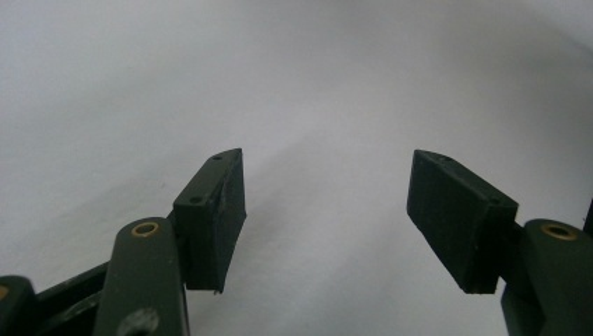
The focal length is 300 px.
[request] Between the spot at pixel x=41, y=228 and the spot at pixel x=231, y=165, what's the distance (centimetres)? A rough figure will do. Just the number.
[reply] 9
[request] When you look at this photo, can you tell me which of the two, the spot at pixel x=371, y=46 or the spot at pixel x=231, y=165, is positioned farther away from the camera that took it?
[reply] spot at pixel x=371, y=46
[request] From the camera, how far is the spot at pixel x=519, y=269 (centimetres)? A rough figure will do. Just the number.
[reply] 7
